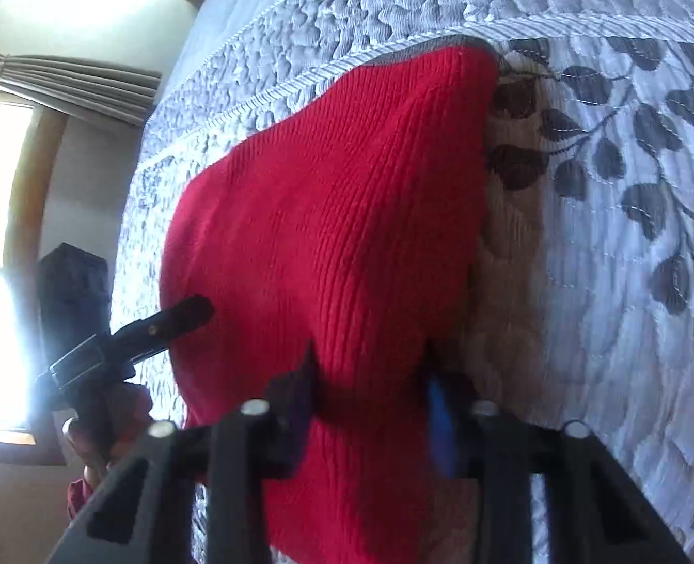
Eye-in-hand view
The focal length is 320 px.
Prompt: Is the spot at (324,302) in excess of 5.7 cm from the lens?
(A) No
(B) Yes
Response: (B)

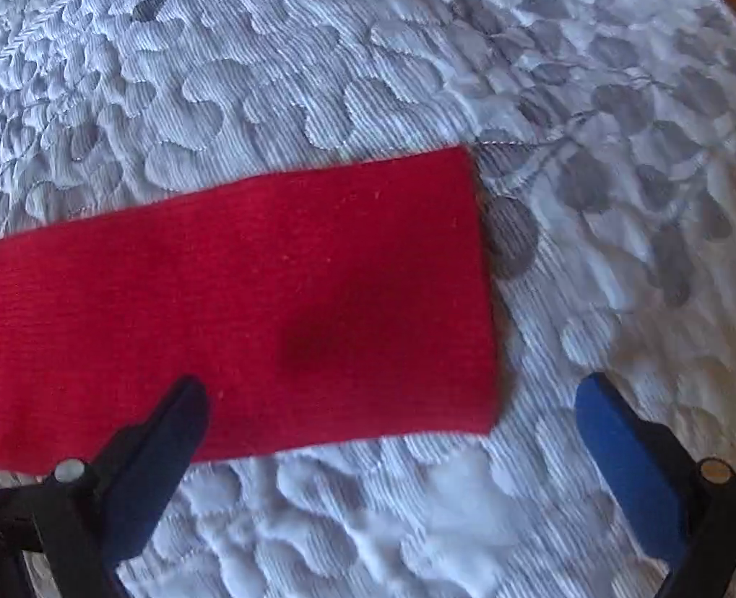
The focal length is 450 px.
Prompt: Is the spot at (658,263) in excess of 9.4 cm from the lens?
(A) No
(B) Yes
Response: (B)

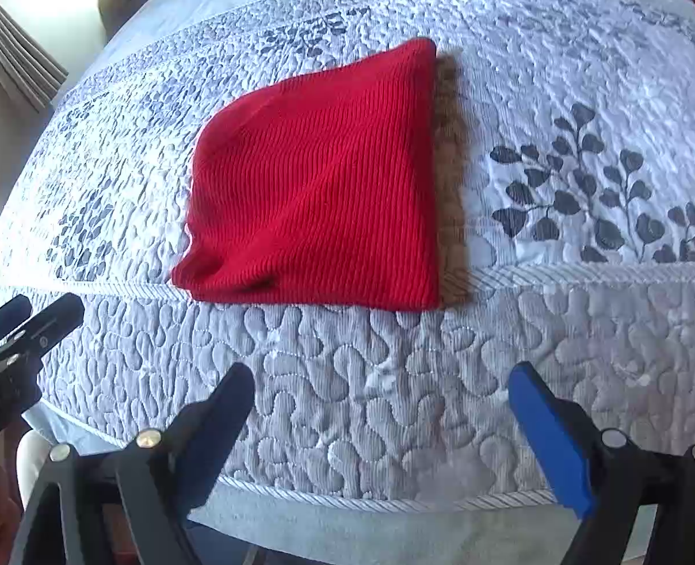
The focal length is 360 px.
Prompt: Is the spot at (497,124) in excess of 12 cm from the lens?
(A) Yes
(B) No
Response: (A)

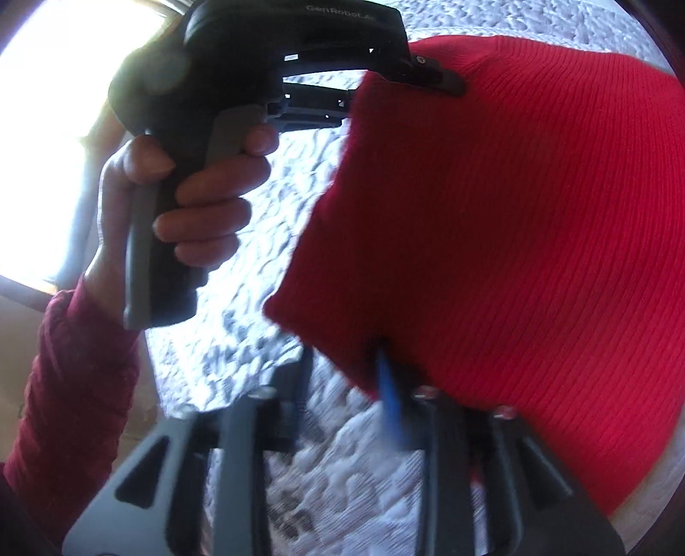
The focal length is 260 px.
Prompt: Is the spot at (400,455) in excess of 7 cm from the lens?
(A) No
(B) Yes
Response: (B)

